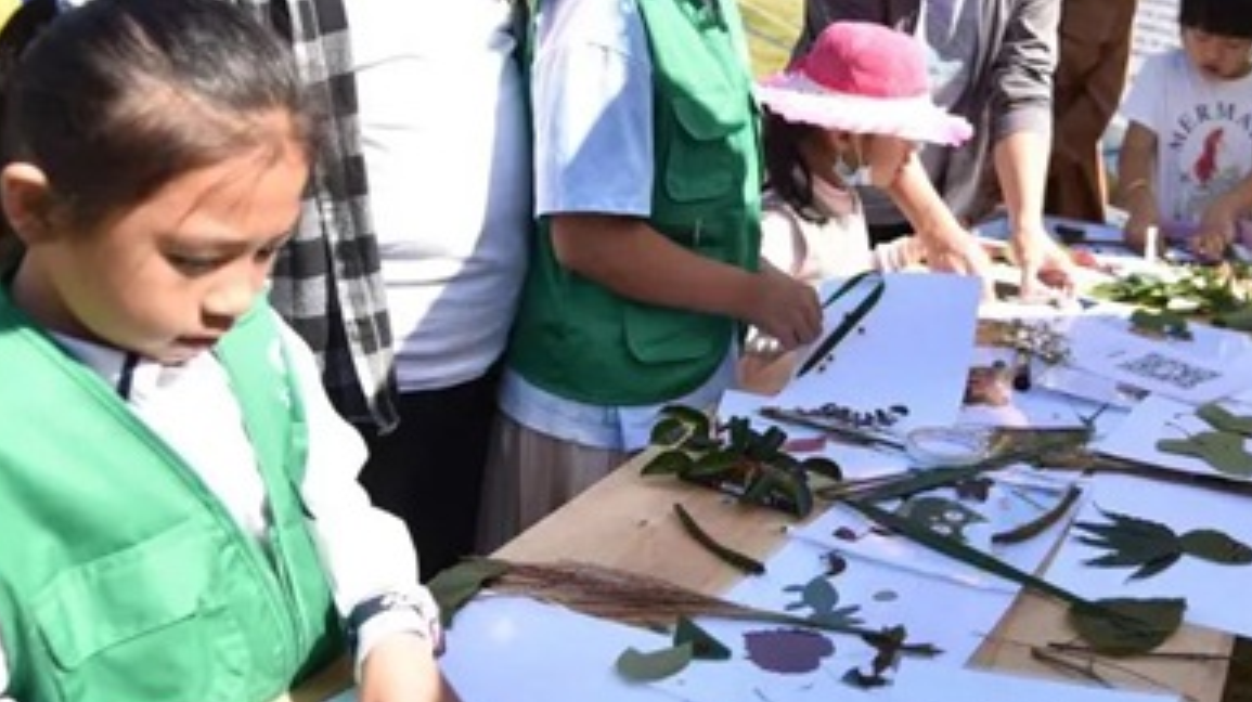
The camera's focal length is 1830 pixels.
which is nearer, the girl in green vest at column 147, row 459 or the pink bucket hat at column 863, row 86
girl in green vest
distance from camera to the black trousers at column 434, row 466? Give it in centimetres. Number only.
207.7
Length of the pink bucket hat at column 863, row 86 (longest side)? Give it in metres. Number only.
0.278
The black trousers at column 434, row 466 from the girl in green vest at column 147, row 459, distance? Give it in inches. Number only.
30.0
